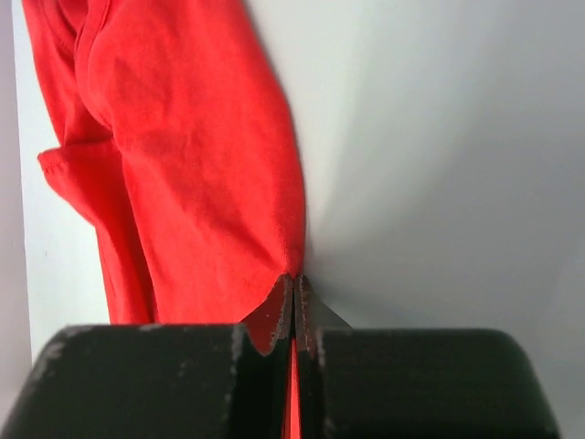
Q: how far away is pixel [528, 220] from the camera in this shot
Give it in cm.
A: Approximately 11.1 cm.
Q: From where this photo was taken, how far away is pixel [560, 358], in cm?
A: Its depth is about 10.9 cm.
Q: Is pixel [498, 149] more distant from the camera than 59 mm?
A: Yes.
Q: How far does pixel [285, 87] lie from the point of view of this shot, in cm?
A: Roughly 16.8 cm.
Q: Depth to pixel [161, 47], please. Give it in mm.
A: About 192 mm from the camera.
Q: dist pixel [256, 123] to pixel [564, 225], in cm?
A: I'd say 13.1 cm.
